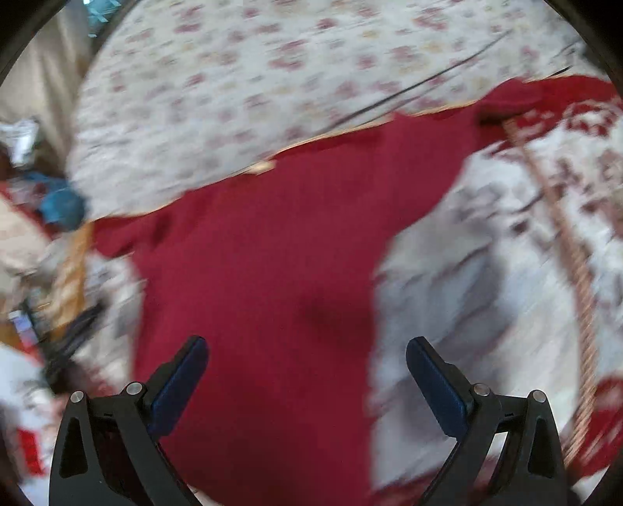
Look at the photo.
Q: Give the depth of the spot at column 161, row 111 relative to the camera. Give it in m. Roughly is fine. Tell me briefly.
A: 0.37 metres, roughly.
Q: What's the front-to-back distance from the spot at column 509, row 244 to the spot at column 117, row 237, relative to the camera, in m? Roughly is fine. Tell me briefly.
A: Around 0.34 metres deeper.
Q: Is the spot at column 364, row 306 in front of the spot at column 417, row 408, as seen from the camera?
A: No
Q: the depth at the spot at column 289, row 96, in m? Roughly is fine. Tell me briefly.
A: Depth: 0.32 metres.
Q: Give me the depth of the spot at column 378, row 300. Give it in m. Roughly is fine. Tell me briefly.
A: About 0.20 metres from the camera.
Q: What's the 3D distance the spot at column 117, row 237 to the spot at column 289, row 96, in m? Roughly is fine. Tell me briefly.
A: Straight line: 0.56 metres.
